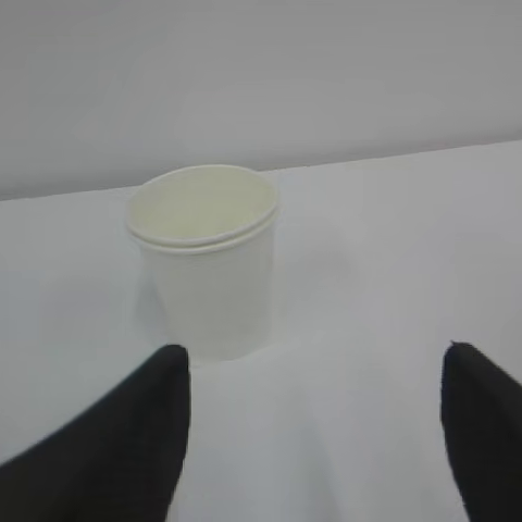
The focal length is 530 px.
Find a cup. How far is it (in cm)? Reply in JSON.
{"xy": [203, 261], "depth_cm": 23.5}
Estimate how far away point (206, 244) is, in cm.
23.0
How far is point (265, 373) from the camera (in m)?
0.271
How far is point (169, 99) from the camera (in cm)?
42.8
